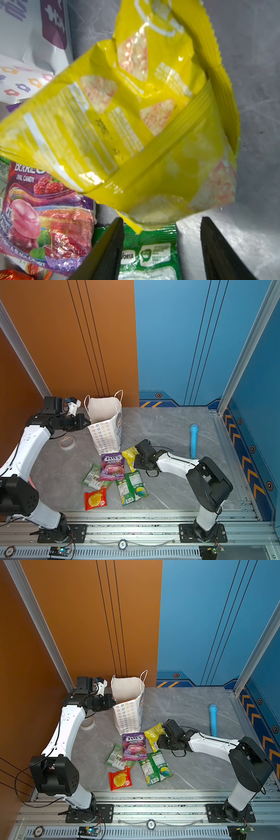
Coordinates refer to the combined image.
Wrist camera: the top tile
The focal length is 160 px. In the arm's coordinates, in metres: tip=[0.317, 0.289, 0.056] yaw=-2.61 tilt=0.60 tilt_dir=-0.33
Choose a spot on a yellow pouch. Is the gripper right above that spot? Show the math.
Yellow pouch: at (124, 121)
Going straight down, the gripper lands at: (179, 199)
Offset right in the picture ≈ -0.004 m
Offset up in the picture ≈ 0.057 m
Picture right, in the arm's axes = (cos(yaw), sin(yaw)) = (cos(-2.61), sin(-2.61)) = (-0.862, -0.507)
Picture up, in the arm's axes = (-sin(yaw), cos(yaw)) = (0.507, -0.862)
Move = offset right × picture right + offset up × picture up = -0.004 × (-0.862, -0.507) + 0.057 × (0.507, -0.862) = (0.032, -0.047) m
New position = tip + move = (0.317, 0.289) + (0.032, -0.047) = (0.349, 0.242) m
Distance to move = √(0.032² + (-0.047)²) = 0.057 m
Lined up (within 0.02 m)? 0.057 ≥ 0.02, so no
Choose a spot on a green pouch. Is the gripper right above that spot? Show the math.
Green pouch: at (149, 254)
Going straight down, the gripper lands at: (179, 199)
Offset right in the picture ≈ -0.023 m
Offset up in the picture ≈ -0.043 m
Picture right, in the arm's axes = (cos(yaw), sin(yaw)) = (cos(-2.61), sin(-2.61)) = (-0.862, -0.507)
Picture up, in the arm's axes = (-sin(yaw), cos(yaw)) = (0.507, -0.862)
Move = offset right × picture right + offset up × picture up = -0.023 × (-0.862, -0.507) + (-0.043) × (0.507, -0.862) = (-0.002, 0.049) m
New position = tip + move = (0.317, 0.289) + (-0.002, 0.049) = (0.315, 0.338) m
Distance to move = √((-0.002)² + 0.049²) = 0.049 m
Lined up (within 0.02 m)? 0.049 ≥ 0.02, so no
